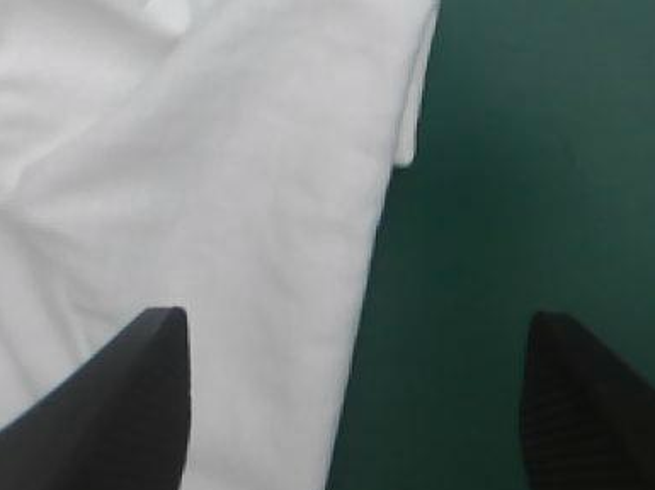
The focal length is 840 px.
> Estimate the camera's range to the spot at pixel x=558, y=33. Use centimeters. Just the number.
21.4
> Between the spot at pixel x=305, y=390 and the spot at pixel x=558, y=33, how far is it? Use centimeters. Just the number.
11.2
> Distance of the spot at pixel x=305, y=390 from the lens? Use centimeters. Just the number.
21.6
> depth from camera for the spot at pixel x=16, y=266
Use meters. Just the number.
0.232
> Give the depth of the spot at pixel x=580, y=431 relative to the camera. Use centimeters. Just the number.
9.9
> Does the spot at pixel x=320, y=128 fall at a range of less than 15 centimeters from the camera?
no
